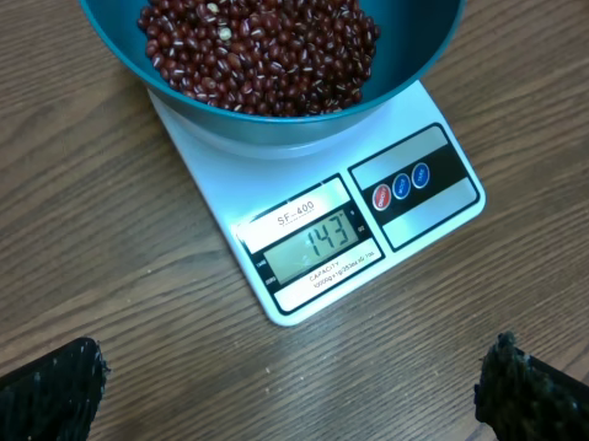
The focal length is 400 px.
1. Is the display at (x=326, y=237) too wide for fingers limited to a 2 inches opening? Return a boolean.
false
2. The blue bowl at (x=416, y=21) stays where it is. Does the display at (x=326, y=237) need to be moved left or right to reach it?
right
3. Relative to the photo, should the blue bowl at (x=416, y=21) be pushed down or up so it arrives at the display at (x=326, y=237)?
down
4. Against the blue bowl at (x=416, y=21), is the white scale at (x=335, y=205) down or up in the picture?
down
